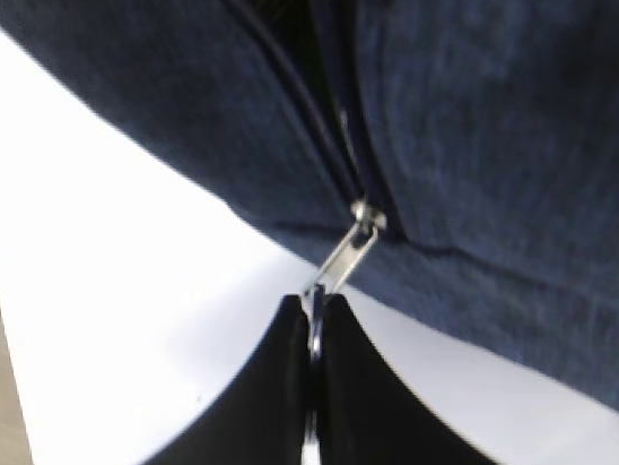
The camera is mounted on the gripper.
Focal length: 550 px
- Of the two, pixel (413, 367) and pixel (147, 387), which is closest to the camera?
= pixel (413, 367)
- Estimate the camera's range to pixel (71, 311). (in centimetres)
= 26.5
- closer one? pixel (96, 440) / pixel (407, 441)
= pixel (407, 441)
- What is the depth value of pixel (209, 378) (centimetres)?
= 21.9
